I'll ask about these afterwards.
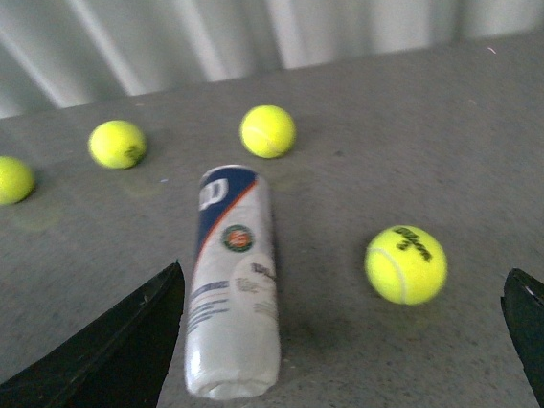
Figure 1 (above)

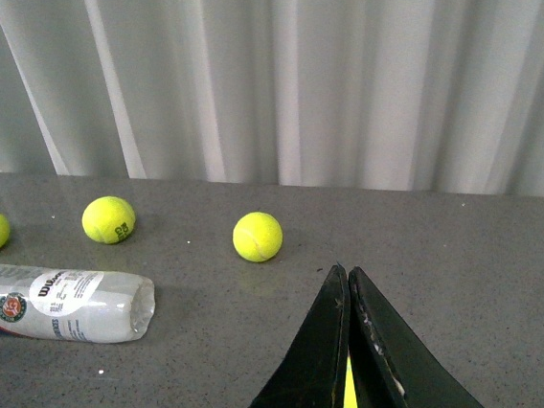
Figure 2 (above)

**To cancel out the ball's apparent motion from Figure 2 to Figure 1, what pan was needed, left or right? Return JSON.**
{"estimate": "right"}

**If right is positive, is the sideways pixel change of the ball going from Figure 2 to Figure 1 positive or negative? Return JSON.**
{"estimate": "positive"}

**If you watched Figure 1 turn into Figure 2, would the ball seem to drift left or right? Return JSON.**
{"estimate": "left"}

